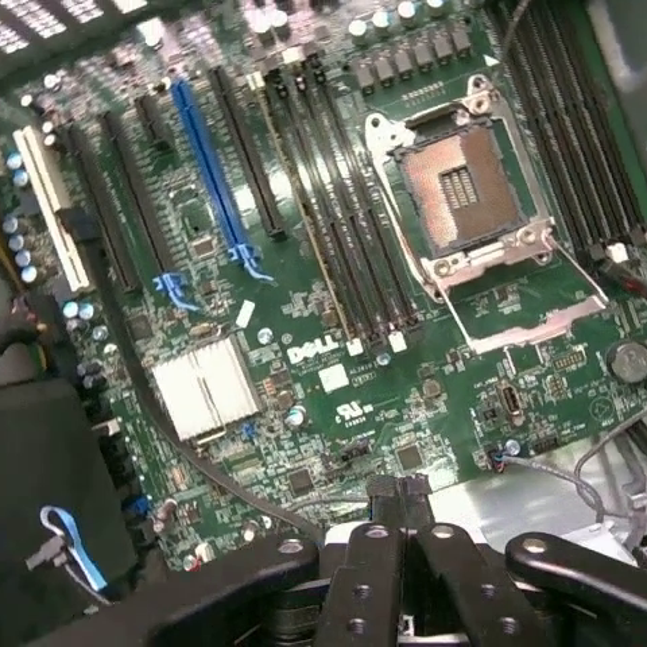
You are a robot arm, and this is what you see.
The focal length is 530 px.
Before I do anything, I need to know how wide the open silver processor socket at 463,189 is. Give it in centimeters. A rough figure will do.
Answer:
about 8 centimeters
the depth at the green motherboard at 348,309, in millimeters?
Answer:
about 271 millimeters
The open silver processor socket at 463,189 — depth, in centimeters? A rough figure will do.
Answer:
about 27 centimeters
